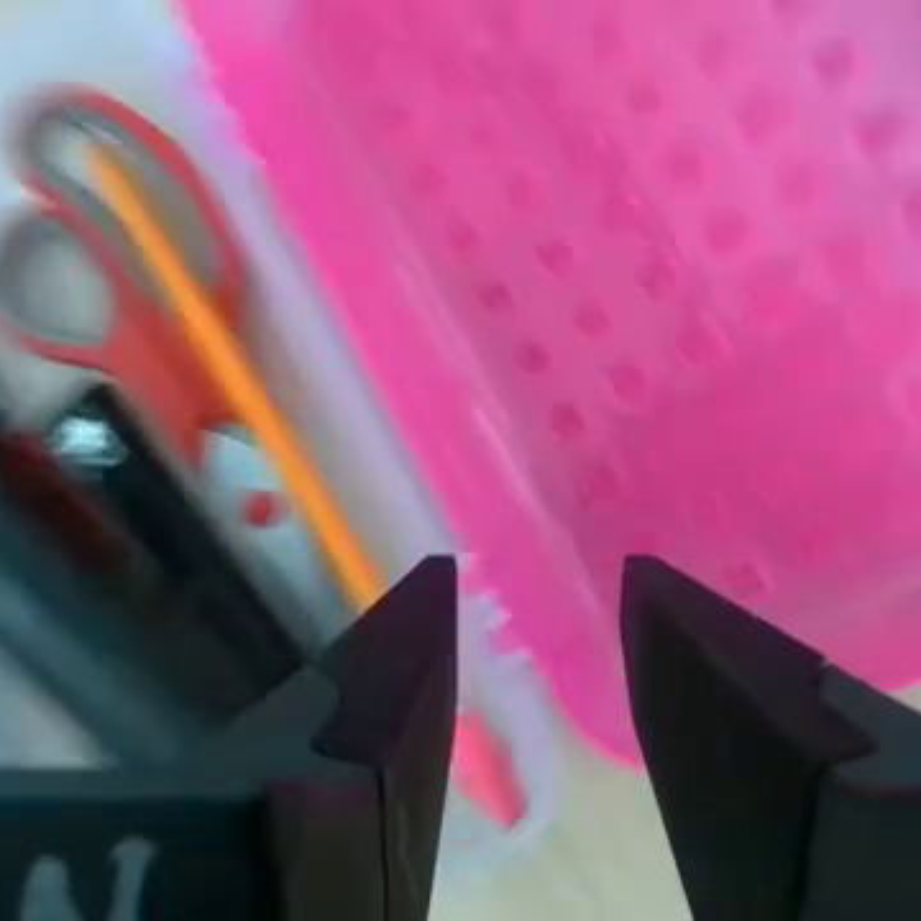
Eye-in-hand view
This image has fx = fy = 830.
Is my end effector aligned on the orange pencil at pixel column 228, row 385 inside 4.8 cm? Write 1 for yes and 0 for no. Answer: 0
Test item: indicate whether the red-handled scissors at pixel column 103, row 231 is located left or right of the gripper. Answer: That's left.
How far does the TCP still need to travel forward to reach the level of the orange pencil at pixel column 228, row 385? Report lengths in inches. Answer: The orange pencil at pixel column 228, row 385: 3.7 in.
